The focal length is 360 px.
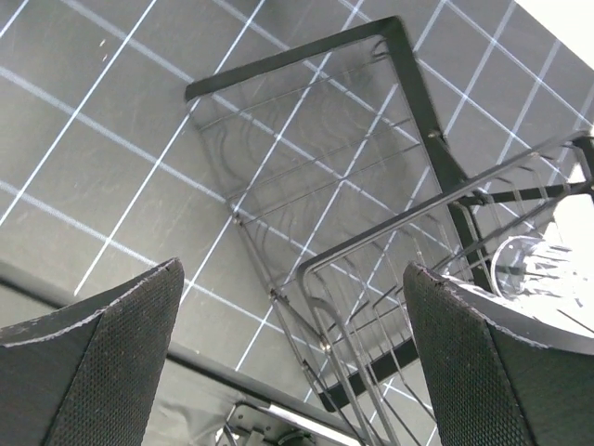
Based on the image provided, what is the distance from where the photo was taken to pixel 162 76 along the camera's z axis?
0.439 meters

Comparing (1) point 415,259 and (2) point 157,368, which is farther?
(1) point 415,259

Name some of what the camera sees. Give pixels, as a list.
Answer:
- black wire dish rack (290, 58)

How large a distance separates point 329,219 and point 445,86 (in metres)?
0.273

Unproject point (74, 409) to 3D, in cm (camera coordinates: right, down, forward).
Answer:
(-4.9, 4.0, 7.8)

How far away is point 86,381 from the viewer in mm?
83

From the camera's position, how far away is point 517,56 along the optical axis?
0.580m

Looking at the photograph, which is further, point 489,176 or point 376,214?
point 376,214

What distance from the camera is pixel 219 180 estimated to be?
1.495 ft

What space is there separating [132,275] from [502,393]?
0.428 meters

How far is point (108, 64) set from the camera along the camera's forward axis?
1.388 ft

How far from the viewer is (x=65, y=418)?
75mm

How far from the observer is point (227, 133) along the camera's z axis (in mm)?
459

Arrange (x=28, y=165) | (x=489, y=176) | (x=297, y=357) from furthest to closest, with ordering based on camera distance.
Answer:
(x=297, y=357), (x=28, y=165), (x=489, y=176)

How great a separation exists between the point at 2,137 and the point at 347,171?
40.7cm

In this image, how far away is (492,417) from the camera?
0.266 ft

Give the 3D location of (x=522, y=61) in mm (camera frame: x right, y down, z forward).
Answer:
(364, -261, 583)

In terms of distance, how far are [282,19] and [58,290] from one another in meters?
0.433
